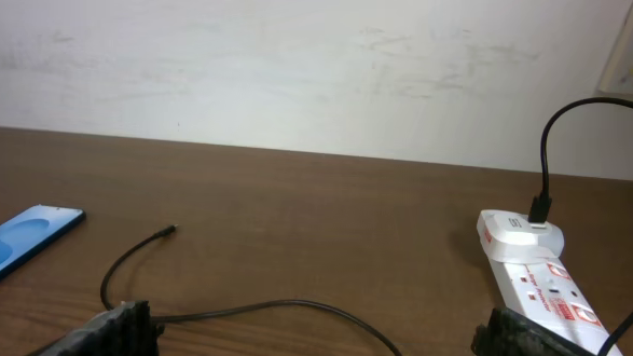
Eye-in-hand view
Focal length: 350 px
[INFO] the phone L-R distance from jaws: 13.1 inches to the left
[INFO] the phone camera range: 14.8 inches
